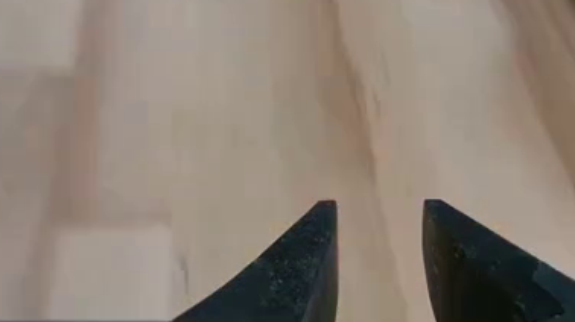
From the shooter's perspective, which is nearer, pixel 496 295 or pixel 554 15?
pixel 496 295

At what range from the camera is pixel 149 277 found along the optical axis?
193mm

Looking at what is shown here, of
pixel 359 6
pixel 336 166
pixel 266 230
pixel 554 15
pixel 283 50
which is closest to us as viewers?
pixel 266 230

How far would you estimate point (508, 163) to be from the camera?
25.0cm

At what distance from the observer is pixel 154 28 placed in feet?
0.85

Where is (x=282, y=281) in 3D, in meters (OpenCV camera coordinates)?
(0.000, 0.017, 0.070)

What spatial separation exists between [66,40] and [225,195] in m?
0.11

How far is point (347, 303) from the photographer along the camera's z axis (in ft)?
0.66

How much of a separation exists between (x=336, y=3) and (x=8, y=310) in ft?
0.73

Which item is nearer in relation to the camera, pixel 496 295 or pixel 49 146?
pixel 496 295

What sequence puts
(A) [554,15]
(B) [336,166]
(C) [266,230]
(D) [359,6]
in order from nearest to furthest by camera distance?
(C) [266,230] → (B) [336,166] → (D) [359,6] → (A) [554,15]

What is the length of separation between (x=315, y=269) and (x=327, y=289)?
0.01m

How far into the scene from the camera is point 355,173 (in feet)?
0.76

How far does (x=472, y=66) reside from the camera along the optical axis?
0.28 m

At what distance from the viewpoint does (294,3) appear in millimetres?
287

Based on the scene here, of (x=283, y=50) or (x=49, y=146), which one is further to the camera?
(x=283, y=50)

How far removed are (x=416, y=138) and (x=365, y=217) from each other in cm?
5.5

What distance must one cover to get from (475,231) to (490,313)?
20 millimetres

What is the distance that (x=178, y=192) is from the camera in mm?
213

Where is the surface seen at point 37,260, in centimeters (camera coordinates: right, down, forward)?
(-9.0, 3.6, 19.1)

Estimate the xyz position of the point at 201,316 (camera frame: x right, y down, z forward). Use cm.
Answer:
(-1.0, 1.9, 6.2)

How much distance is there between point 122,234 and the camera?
0.658 ft

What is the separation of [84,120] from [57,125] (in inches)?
0.42
